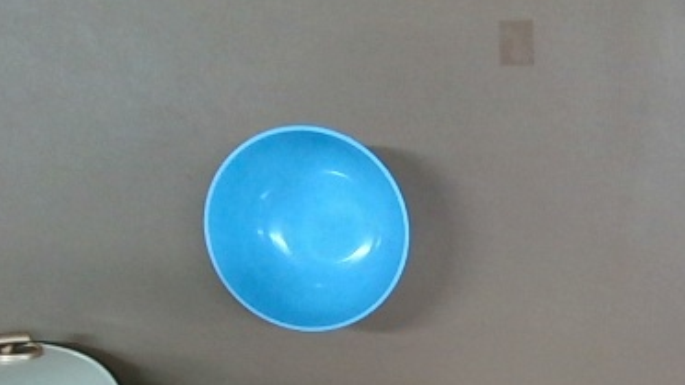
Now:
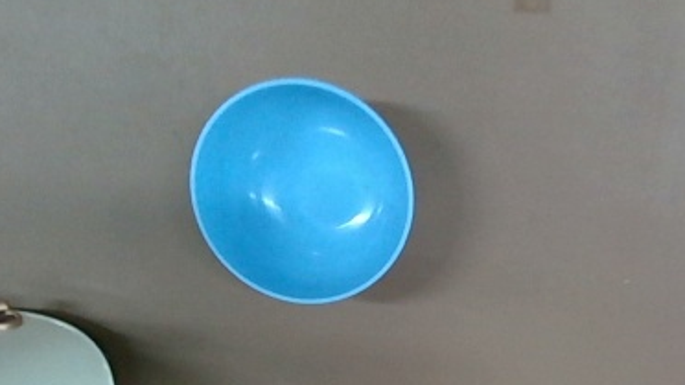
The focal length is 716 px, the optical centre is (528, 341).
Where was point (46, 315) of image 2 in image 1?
[64, 347]
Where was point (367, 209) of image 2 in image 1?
[366, 243]
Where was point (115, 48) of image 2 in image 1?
[136, 101]
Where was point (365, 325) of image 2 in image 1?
[364, 353]
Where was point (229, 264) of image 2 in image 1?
[238, 295]
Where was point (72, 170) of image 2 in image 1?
[93, 212]
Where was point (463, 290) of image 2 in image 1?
[456, 319]
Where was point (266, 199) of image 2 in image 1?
[273, 235]
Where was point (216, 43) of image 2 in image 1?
[229, 95]
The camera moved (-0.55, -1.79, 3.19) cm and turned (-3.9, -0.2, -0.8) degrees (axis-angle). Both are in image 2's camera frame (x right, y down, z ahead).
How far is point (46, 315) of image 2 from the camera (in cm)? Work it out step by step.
Same point in image 1: (64, 347)
Lens distortion: small
With the camera's turn undone = (64, 347) rotated by (3.9, 0.2, 0.8) degrees = (67, 292)
Shift in y = 292 - 315 = -23 px
Pixels from centre = 292 - 341 = -49 px
Depth = (focal length × move down - pixels from centre × move ahead) / shift = (716 × (-1.79) - (-49) × 3.19) / (-23) = (-1281.64 - (-156.31)) / (-23) = -1125.33 / (-23) = 48.9 cm
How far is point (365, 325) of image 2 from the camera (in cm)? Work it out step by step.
Same point in image 1: (364, 353)
Lens distortion: small
With the camera's turn undone = (364, 353) rotated by (3.9, 0.2, 0.8) degrees = (367, 302)
Shift in y = 302 - 325 = -23 px
Pixels from centre = 302 - 341 = -39 px
Depth = (focal length × move down - pixels from centre × move ahead) / shift = (716 × (-1.79) - (-39) × 3.19) / (-23) = (-1281.64 - (-124.41)) / (-23) = -1157.23 / (-23) = 50.3 cm
